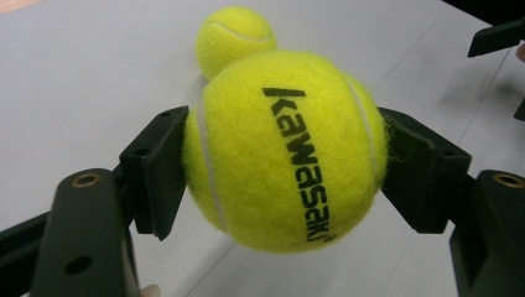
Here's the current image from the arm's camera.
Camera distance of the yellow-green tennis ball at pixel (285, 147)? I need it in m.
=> 0.076 m.
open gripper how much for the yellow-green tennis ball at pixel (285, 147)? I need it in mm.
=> 65 mm.
